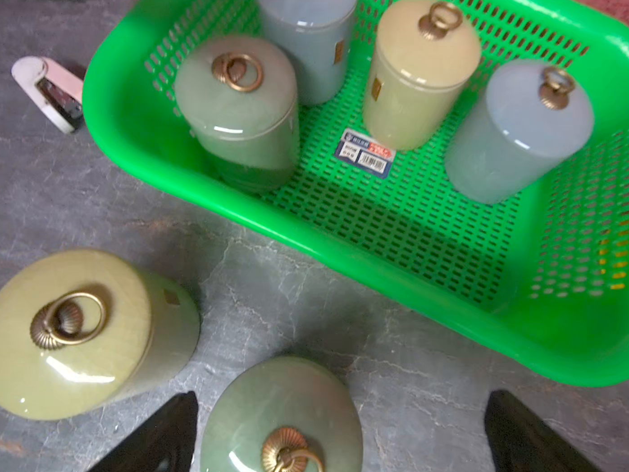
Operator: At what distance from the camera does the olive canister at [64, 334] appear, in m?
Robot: 0.153 m
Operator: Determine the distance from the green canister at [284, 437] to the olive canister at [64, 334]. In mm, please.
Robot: 114 mm
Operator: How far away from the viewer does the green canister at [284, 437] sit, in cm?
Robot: 14.3 cm
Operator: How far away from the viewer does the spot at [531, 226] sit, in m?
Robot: 0.268 m
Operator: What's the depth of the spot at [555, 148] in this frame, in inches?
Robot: 7.8 in
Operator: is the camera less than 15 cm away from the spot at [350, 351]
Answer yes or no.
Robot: No
